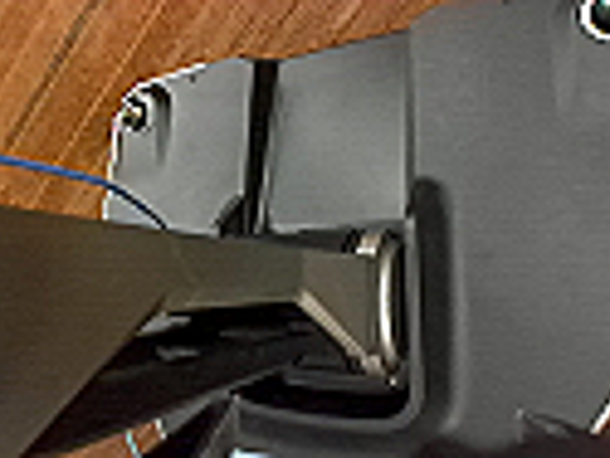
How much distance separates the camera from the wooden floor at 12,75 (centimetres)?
116.6 centimetres
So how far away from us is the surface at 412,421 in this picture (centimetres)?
35.0 centimetres
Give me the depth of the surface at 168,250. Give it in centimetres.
16.7 centimetres
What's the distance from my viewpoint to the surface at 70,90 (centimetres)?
107.5 centimetres
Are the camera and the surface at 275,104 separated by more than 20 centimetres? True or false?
true
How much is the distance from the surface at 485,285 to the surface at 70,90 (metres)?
1.077 metres
